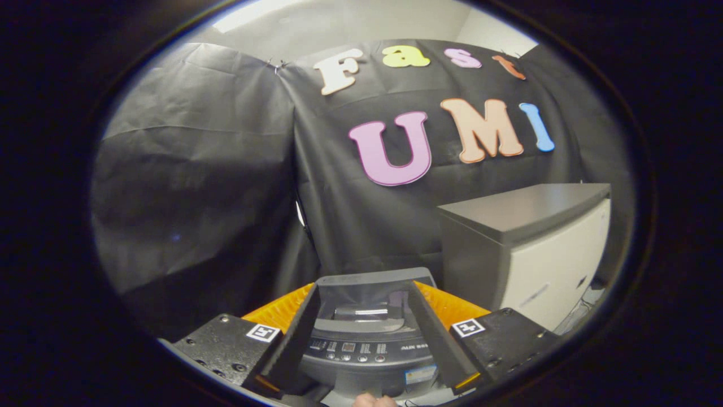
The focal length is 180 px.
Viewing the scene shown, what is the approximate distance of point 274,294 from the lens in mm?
420

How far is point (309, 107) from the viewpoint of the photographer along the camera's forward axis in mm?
461

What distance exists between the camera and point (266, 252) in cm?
44.4

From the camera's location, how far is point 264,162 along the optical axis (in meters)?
0.443

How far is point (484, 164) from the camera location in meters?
0.405

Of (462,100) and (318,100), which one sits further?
(318,100)

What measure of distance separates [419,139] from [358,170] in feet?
0.608

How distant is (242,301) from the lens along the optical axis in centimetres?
32.4

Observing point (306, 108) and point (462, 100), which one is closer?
point (462, 100)

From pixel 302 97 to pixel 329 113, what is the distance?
0.134 meters

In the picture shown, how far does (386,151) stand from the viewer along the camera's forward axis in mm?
457

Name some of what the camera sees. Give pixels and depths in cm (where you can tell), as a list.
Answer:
- black cloth wall (226, 186): 33.6 cm
- cabinet (525, 249)
- washing machine (367, 339)

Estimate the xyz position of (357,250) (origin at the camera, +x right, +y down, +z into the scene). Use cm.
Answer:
(-2.4, 12.4, 49.3)

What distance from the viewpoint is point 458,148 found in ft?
1.355

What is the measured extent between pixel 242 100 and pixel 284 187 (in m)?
0.364

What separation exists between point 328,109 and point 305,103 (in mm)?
90

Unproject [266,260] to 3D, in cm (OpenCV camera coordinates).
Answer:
(-27.1, 15.6, 43.6)
